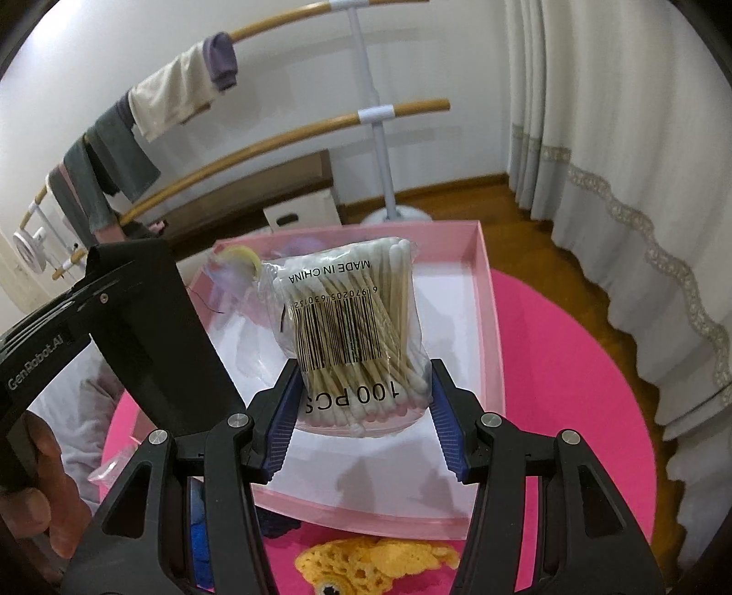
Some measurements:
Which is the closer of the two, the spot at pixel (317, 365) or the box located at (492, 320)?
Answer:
That would be the spot at pixel (317, 365).
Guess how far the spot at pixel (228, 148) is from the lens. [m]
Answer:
About 1.154 metres.
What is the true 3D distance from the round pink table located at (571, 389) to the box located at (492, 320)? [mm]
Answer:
Roughly 95 millimetres in a straight line.
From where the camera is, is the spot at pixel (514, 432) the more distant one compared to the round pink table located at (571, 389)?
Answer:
No
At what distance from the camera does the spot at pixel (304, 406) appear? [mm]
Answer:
About 98 millimetres.
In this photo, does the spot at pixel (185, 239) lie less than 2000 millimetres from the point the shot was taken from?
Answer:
Yes
